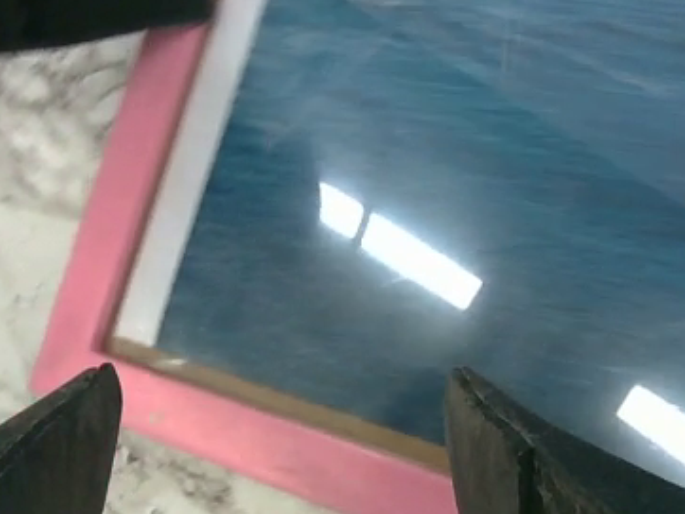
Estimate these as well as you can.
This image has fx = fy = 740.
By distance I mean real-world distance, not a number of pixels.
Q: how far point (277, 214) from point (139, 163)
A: Straight-line distance, point (277, 214) to point (139, 163): 5.7 cm.
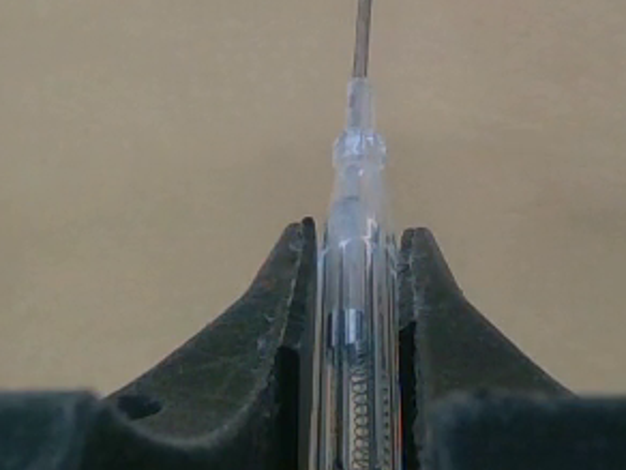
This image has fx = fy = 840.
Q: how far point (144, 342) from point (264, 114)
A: Straight-line distance, point (144, 342) to point (264, 114): 8.7 cm.
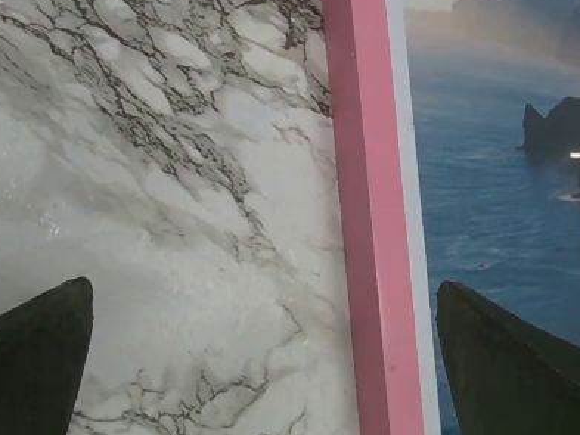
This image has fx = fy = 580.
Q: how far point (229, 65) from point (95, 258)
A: Straight-line distance, point (229, 65) to point (95, 258): 9.4 cm.
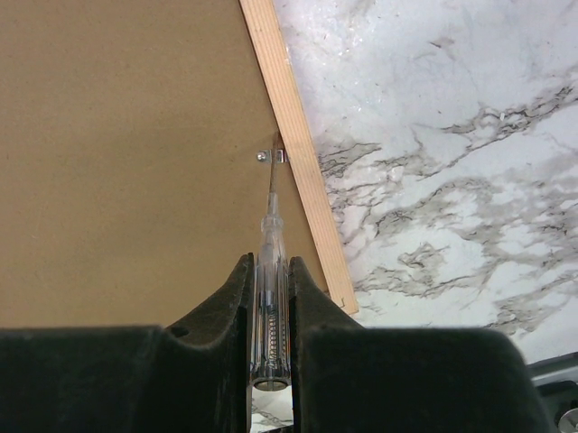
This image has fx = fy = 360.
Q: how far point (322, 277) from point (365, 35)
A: Straight-line distance, point (322, 277) to point (365, 35): 15.0 cm.
